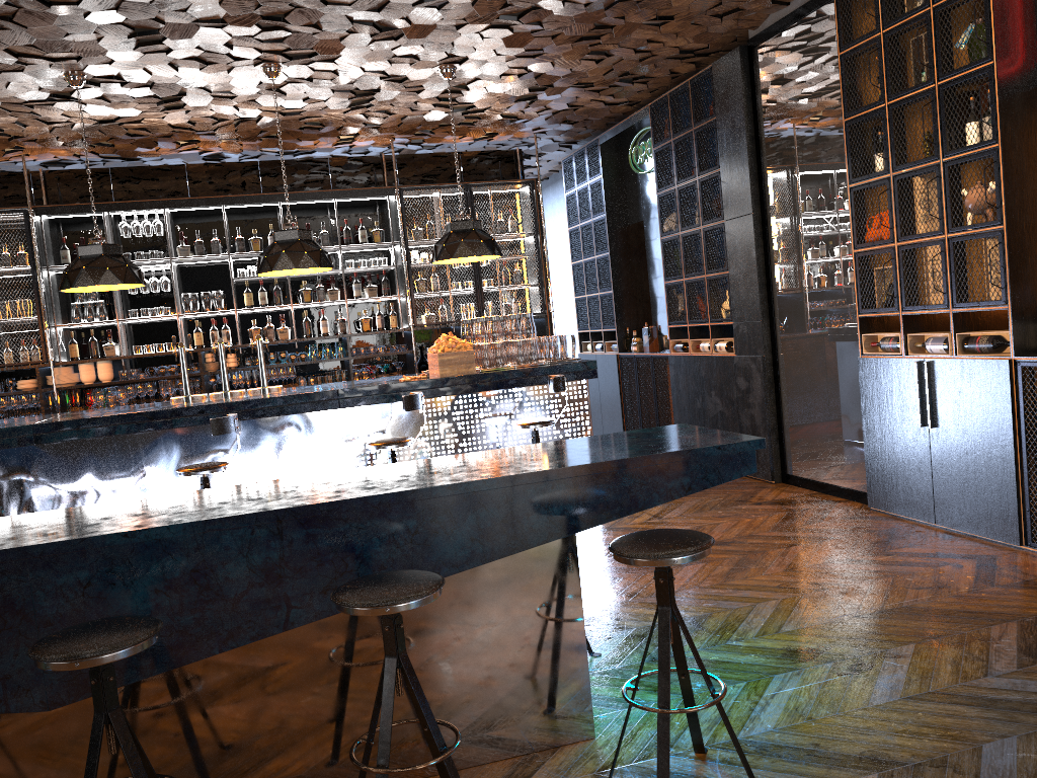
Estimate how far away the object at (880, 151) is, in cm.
588.6
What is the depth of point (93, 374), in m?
8.845
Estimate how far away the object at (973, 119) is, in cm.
510.9
